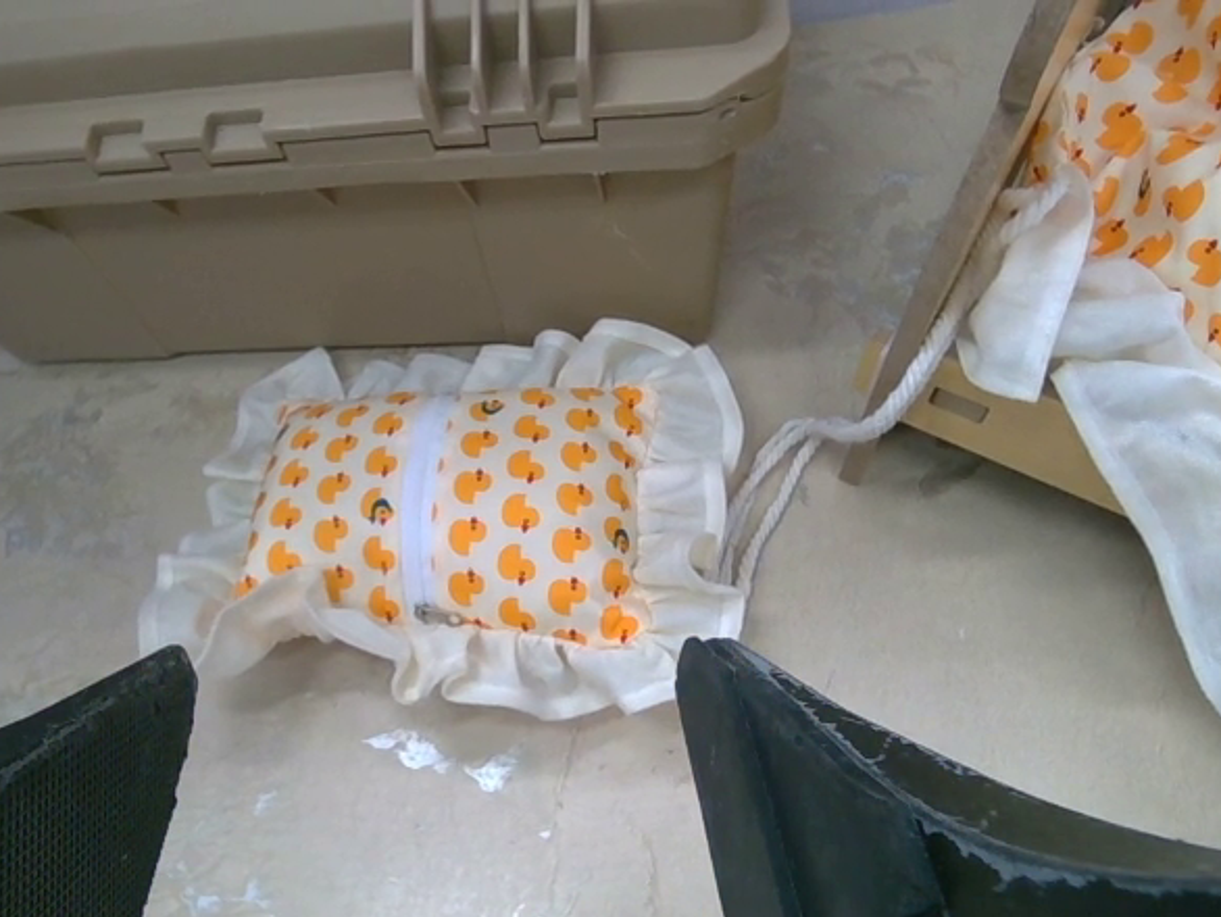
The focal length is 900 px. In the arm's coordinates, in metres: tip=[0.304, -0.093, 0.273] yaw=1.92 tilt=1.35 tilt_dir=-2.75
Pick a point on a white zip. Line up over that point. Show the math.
White zip: at (432, 415)
Where the gripper would land: (588, 862)
Error right in the image ≈ -0.056 m
Error up in the image ≈ 0.185 m
Image right, in the arm's axes = (cos(yaw), sin(yaw)) = (cos(1.92), sin(1.92)) = (-0.342, 0.940)
Image up, in the arm's axes = (-sin(yaw), cos(yaw)) = (-0.940, -0.342)
Move = error right × image right + error up × image up = -0.056 × (-0.342, 0.940) + 0.185 × (-0.940, -0.342) = (-0.155, -0.116) m
Target = tip + move = (0.304, -0.093) + (-0.155, -0.116) = (0.149, -0.209) m
Distance to move = √((-0.155)² + (-0.116)²) = 0.194 m
Lined up to begin with (within 0.02 m)? 0.194 ≥ 0.02, so no
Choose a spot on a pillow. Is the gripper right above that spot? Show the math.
Pillow: at (469, 509)
Where the gripper would land: (588, 862)
Error right in the image ≈ -0.037 m
Error up in the image ≈ 0.134 m
Image right, in the arm's axes = (cos(yaw), sin(yaw)) = (cos(1.92), sin(1.92)) = (-0.342, 0.940)
Image up, in the arm's axes = (-sin(yaw), cos(yaw)) = (-0.940, -0.342)
Move = error right × image right + error up × image up = -0.037 × (-0.342, 0.940) + 0.134 × (-0.940, -0.342) = (-0.113, -0.081) m
Target = tip + move = (0.304, -0.093) + (-0.113, -0.081) = (0.191, -0.174) m
Distance to move = √((-0.113)² + (-0.081)²) = 0.139 m
Lined up (within 0.02 m)? 0.139 ≥ 0.02, so no
